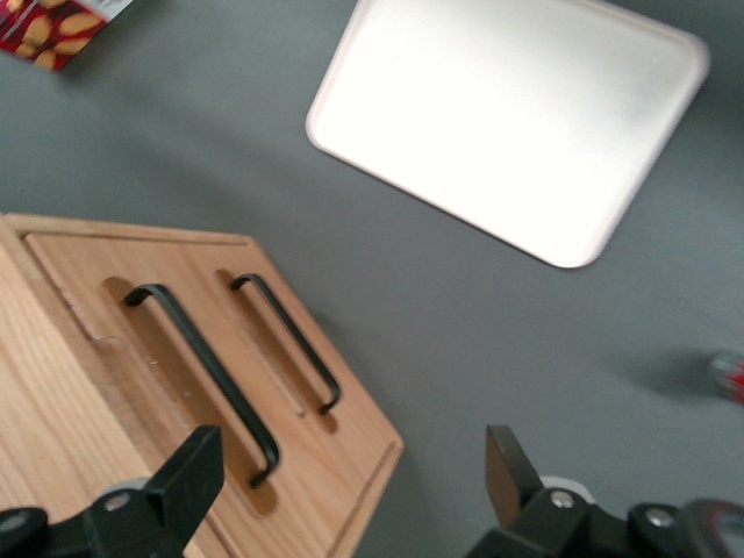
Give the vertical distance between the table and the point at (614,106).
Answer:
0.0 cm
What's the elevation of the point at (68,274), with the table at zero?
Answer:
30.5 cm
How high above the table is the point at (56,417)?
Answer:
34.1 cm
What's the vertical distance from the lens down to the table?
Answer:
55.1 cm
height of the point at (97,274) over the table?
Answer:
28.2 cm
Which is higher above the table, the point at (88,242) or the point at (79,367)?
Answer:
the point at (79,367)
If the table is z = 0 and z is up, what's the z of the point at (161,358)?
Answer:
28.0 cm
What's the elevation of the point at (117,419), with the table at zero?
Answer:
34.0 cm
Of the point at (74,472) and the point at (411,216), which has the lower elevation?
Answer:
the point at (411,216)
